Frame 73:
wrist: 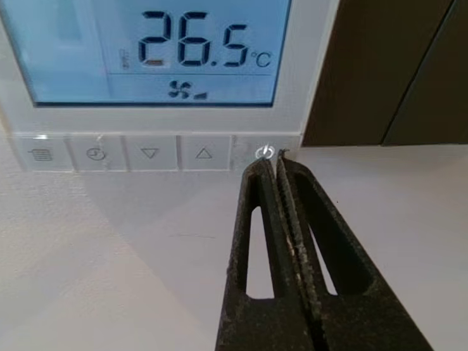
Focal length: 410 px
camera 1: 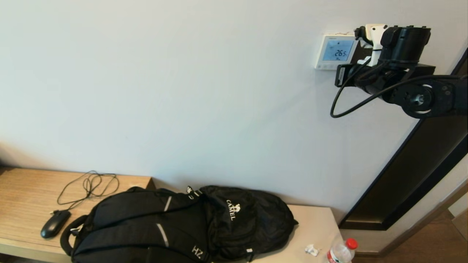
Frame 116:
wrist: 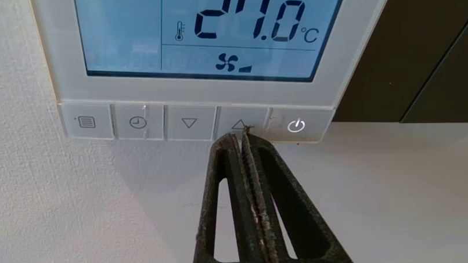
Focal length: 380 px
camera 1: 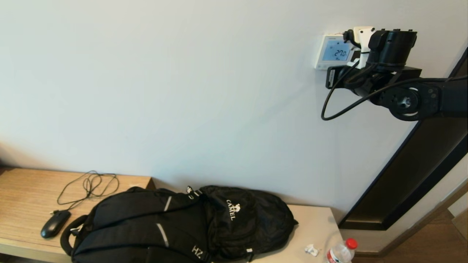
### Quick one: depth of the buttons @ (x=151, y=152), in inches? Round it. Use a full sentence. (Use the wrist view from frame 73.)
Measured from the camera, the buttons @ (x=151, y=152) are 5 inches away.

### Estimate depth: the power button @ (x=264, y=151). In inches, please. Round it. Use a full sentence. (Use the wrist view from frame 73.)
The power button @ (x=264, y=151) appears at a camera distance of 5 inches.

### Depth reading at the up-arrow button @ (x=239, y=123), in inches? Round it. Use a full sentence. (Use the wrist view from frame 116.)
From where the picture was taken, the up-arrow button @ (x=239, y=123) is about 5 inches away.

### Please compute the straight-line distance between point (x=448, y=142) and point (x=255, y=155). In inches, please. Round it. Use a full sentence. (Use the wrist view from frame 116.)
Taking depth into account, point (x=448, y=142) and point (x=255, y=155) are 4 inches apart.

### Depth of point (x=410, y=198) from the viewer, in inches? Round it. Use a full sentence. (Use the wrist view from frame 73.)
The depth at point (x=410, y=198) is 7 inches.

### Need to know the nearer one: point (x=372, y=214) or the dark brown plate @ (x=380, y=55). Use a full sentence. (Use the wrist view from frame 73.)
The nearer to the camera, of point (x=372, y=214) and the dark brown plate @ (x=380, y=55), is the dark brown plate @ (x=380, y=55).

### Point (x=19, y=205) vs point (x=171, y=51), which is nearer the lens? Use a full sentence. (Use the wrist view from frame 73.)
Depth-wise, of point (x=19, y=205) and point (x=171, y=51), the nearer is point (x=171, y=51).

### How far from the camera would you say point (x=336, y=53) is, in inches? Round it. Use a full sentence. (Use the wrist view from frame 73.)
The depth at point (x=336, y=53) is 4 inches.

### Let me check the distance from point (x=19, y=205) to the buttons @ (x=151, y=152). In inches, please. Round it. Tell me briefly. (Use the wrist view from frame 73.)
Straight-line distance, point (x=19, y=205) to the buttons @ (x=151, y=152): 3 inches.

